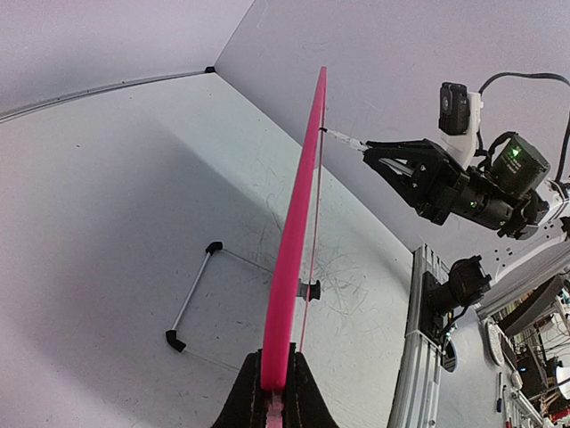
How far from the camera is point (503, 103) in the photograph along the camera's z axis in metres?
0.516

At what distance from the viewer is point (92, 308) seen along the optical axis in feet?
0.830

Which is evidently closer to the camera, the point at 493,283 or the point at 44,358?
the point at 44,358

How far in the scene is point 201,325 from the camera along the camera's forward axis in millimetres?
313

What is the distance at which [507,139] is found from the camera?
29.0 centimetres

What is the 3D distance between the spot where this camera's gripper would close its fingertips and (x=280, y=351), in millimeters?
30

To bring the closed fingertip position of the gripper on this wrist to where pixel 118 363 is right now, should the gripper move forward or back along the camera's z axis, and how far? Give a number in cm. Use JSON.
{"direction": "forward", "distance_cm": 14.2}

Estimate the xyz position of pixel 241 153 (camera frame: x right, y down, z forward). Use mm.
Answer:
(-67, -104, 567)

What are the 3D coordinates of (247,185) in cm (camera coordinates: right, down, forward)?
(-5.1, -3.8, 51.5)

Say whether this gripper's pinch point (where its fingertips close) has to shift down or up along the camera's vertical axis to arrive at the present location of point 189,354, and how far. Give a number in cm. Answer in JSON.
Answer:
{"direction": "down", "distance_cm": 10.1}

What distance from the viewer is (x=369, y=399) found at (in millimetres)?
364

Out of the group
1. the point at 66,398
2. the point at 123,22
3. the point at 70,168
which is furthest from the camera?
the point at 123,22

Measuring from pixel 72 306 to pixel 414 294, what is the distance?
0.617m

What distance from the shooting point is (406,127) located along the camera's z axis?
63.8 centimetres

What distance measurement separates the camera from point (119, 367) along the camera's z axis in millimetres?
233

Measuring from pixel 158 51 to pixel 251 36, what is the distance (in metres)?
0.262

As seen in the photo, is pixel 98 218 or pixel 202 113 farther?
pixel 202 113

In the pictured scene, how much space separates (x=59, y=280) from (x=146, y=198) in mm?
164

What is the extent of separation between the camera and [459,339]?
0.596 metres

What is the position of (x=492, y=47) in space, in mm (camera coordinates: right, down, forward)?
(464, -347, 477)

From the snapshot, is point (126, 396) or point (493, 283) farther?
point (493, 283)

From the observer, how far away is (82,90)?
43.5cm

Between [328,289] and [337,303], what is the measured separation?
0.027 metres

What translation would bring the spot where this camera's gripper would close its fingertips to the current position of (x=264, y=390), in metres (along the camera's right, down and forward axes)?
(-0.004, -0.005, -0.025)

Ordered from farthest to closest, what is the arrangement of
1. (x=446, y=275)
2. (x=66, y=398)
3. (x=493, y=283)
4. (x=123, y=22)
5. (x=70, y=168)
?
(x=446, y=275)
(x=493, y=283)
(x=123, y=22)
(x=70, y=168)
(x=66, y=398)

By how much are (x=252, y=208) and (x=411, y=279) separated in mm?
410

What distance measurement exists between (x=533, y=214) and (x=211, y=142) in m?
0.531
